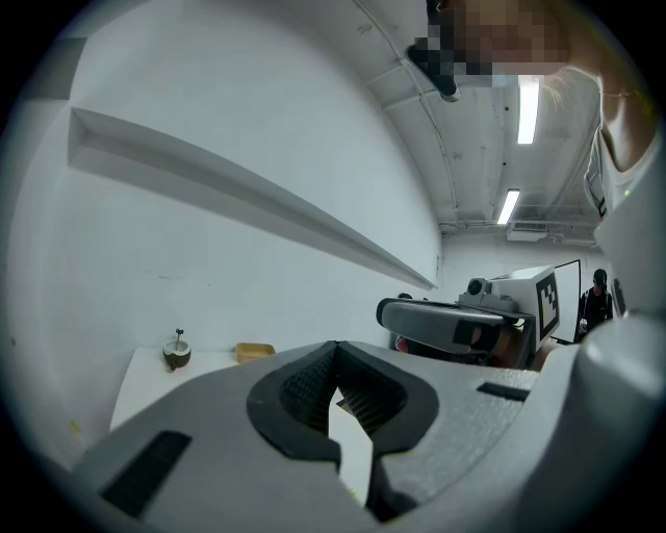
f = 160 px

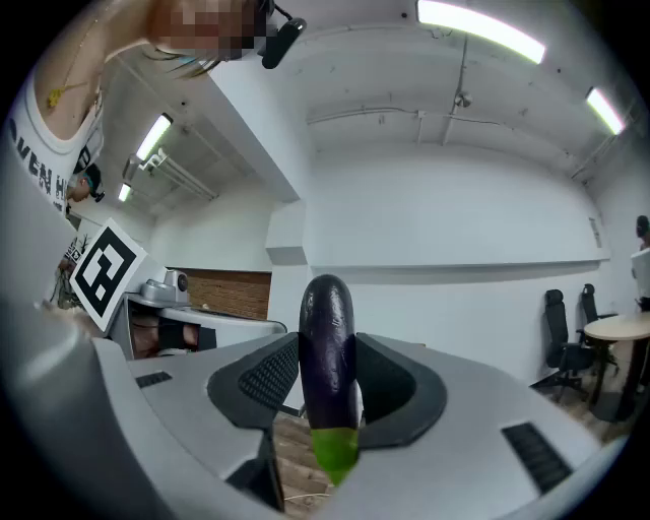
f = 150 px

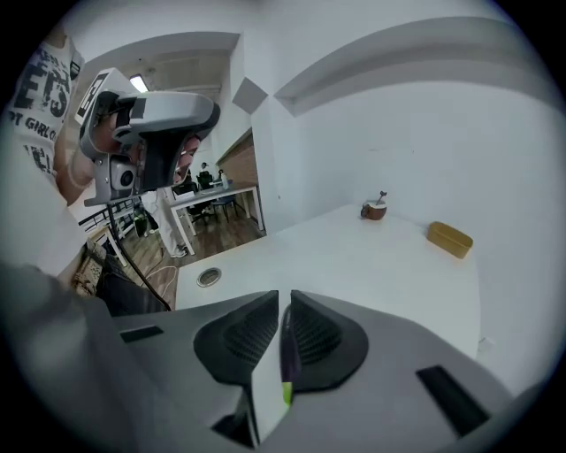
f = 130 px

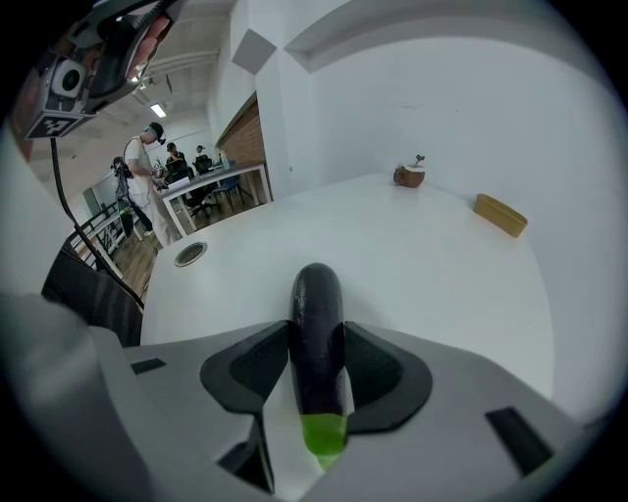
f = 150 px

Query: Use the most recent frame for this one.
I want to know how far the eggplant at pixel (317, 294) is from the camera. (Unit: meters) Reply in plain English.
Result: The eggplant at pixel (317, 294) appears at a camera distance of 0.117 meters.
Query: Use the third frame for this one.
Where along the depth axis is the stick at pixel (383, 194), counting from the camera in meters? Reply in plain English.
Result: The distance from the camera to the stick at pixel (383, 194) is 0.498 meters.
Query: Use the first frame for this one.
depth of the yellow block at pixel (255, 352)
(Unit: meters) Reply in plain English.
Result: The camera is separated from the yellow block at pixel (255, 352) by 0.624 meters.
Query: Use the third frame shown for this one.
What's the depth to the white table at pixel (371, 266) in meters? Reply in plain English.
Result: The white table at pixel (371, 266) sits 0.286 meters from the camera.
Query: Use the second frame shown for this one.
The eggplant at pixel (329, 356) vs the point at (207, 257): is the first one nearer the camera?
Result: yes
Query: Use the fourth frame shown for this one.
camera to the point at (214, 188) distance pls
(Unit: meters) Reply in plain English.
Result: Measured from the camera, the point at (214, 188) is 2.221 meters away.
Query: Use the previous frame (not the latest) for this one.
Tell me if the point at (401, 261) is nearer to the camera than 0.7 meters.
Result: yes
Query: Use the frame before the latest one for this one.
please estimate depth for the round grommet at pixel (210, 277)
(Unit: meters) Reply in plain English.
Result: Relative to the camera, the round grommet at pixel (210, 277) sits at a depth of 0.300 meters.
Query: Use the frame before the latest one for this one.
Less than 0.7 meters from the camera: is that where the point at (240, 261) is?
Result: yes
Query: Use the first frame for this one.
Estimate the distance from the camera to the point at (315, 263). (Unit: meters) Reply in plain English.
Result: Measured from the camera, the point at (315, 263) is 0.909 meters away.
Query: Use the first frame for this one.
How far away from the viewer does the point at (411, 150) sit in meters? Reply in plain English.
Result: The z-distance from the camera to the point at (411, 150) is 1.775 meters.
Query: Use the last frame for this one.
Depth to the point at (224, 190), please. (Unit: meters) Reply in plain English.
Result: The distance from the camera to the point at (224, 190) is 2.084 meters.
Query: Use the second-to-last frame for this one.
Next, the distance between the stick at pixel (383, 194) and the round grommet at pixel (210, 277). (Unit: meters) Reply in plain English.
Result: The vector from the stick at pixel (383, 194) to the round grommet at pixel (210, 277) has a length of 0.703 meters.
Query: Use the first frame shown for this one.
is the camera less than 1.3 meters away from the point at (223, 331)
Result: yes
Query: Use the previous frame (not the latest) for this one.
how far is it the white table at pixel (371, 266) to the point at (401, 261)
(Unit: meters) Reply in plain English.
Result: distance from the white table at pixel (371, 266) to the point at (401, 261) is roughly 0.095 meters
